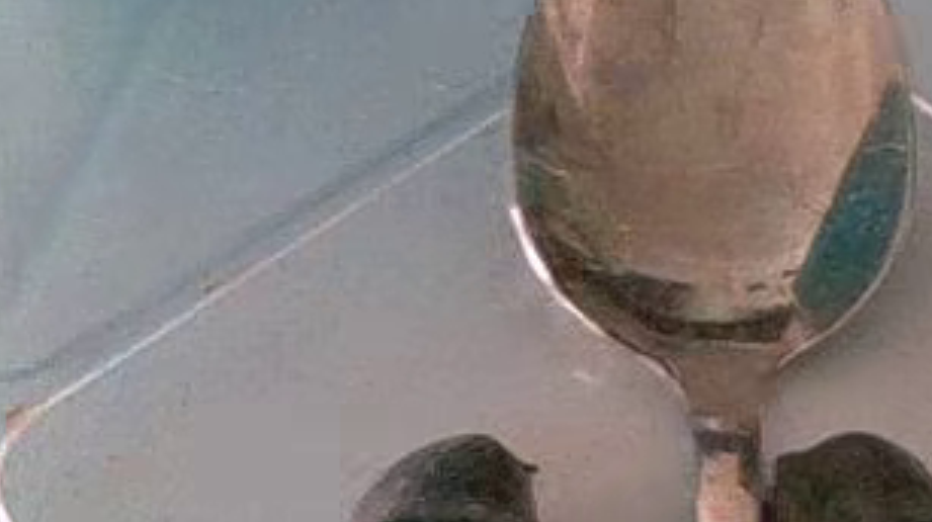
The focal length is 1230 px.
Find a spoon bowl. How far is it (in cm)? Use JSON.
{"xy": [708, 59], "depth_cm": 12.7}
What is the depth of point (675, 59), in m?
0.127
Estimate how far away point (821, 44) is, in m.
0.127
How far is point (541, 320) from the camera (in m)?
0.120
